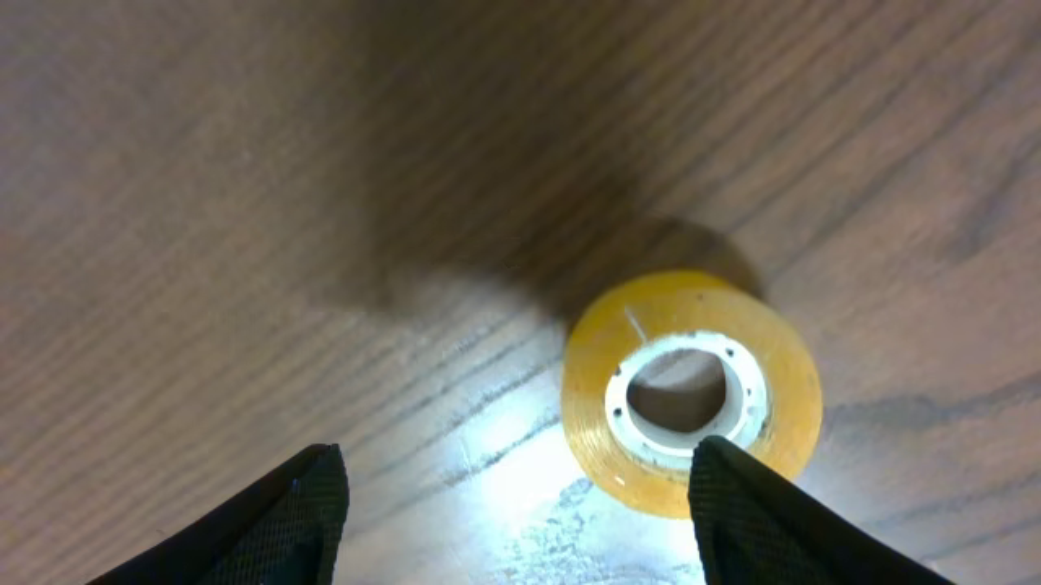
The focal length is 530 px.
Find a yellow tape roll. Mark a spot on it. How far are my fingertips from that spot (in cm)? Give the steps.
Where the fingertips would meet: at (514, 483), depth ≈ 9.5 cm
Yellow tape roll: at (667, 309), depth ≈ 11.4 cm
Ahead = object depth - fingertip depth = 11.4 - 9.5 = 1.9 cm
Right of the fingertips ≈ 3.3 cm
Down from the fingertips ≈ -3.1 cm
Distance = sqrt(ahead^2 + right^2 + down^2) = sqrt(1.9^2 + 3.3^2 + (-3.1)^2) = 4.9 cm
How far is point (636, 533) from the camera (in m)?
0.143
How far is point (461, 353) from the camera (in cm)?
13.6
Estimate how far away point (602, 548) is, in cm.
14.5
